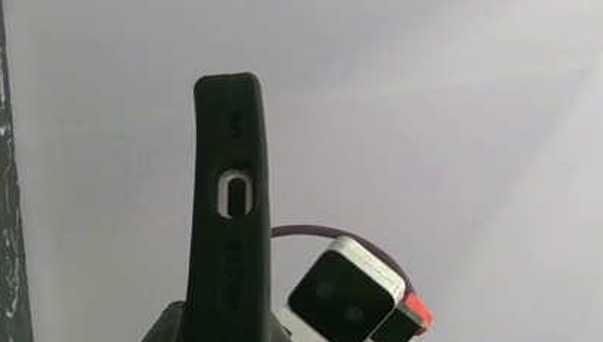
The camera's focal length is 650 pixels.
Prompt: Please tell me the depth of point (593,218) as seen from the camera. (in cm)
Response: It's 81.6 cm away.

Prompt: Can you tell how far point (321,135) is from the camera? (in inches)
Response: Estimated at 32.4 in.

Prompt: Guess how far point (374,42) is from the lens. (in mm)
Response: It's roughly 852 mm from the lens.

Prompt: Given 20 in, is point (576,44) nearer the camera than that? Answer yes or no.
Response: no

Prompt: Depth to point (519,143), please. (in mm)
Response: 832 mm.

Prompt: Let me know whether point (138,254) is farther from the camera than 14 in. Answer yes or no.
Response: yes

